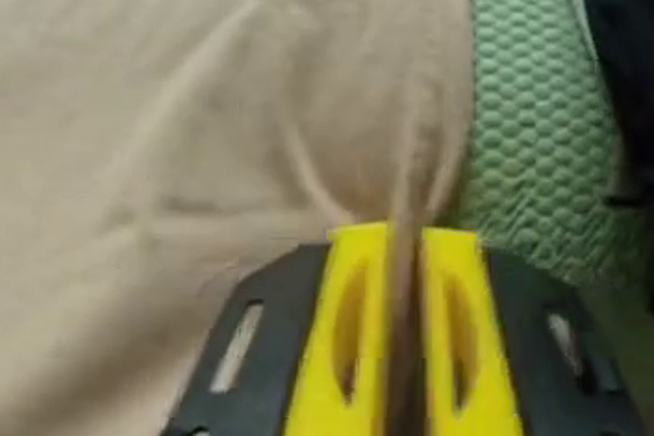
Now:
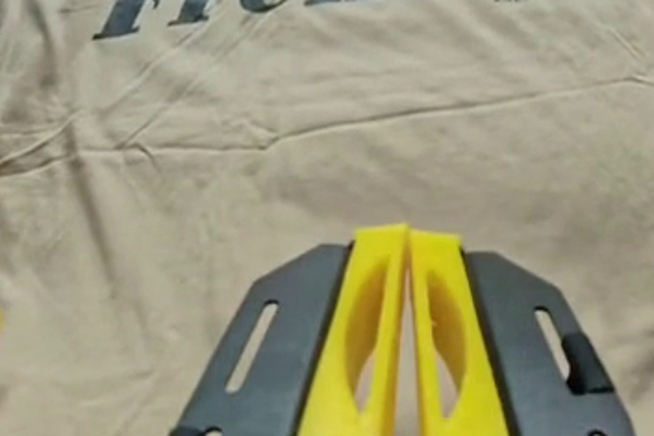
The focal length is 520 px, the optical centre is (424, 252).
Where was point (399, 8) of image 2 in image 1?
out of view
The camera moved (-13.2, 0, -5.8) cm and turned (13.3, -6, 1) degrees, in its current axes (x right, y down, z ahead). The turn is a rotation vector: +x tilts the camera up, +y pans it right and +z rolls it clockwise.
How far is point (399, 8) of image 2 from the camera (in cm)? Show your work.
In image 1: out of view, so can't triangulate
Estimated depth ≈ 33.8 cm
